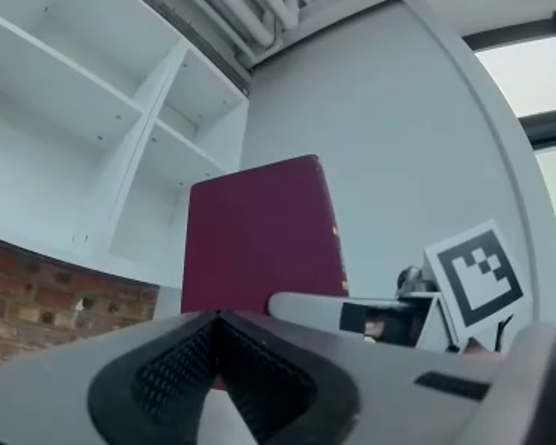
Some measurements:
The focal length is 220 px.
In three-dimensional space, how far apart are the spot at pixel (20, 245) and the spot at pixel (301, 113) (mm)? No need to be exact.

1172 mm.

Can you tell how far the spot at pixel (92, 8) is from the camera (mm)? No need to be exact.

309 mm.

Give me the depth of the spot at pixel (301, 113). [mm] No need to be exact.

1073 mm.

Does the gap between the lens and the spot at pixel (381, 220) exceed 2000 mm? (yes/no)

No.

